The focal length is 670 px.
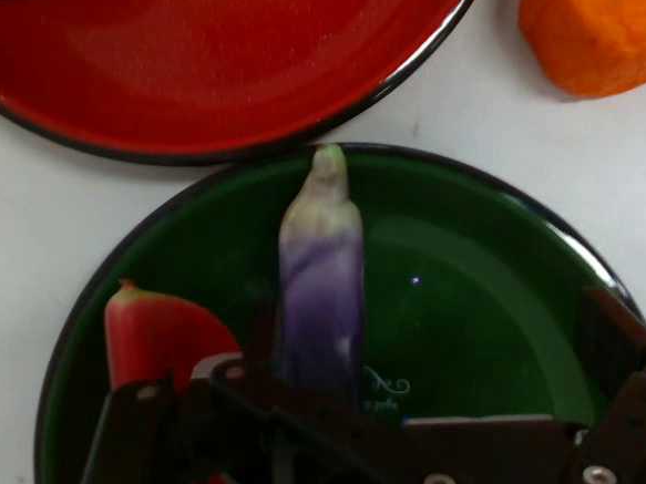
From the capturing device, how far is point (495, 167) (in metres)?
0.26

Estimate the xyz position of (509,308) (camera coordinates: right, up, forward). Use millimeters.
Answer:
(67, -24, 243)

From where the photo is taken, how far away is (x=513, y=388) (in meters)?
0.25

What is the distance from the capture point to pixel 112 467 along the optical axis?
4.20 inches

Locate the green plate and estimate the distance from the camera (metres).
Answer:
(492,305), 0.244 metres

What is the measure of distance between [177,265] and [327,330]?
0.06 meters

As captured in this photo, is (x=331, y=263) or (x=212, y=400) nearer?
(x=212, y=400)

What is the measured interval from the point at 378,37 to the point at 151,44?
0.284 ft

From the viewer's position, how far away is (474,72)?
0.26 metres

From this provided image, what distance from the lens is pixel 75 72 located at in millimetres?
250

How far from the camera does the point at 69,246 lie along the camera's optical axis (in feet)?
0.85

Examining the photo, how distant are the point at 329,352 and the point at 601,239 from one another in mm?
116

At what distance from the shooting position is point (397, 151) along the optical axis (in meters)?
0.23

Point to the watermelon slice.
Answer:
(161, 336)

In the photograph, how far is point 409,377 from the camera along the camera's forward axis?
0.25 metres

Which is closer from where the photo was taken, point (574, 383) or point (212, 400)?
point (212, 400)

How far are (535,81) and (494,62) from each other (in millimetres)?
17

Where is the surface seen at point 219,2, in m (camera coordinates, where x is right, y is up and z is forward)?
(-0.040, 0.092, 0.258)
